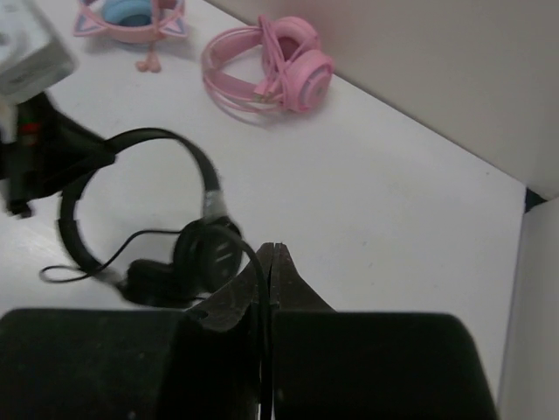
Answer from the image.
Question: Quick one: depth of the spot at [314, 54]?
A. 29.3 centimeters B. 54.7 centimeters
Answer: B

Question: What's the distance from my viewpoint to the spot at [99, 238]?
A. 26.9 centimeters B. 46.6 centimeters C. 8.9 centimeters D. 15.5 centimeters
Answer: B

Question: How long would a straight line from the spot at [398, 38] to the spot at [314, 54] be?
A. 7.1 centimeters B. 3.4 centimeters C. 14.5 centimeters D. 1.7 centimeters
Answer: C

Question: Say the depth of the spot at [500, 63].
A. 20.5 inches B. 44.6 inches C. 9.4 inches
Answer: A

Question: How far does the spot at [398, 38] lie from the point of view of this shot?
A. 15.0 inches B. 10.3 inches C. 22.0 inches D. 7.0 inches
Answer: C

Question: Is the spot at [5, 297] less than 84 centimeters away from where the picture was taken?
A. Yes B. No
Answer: A

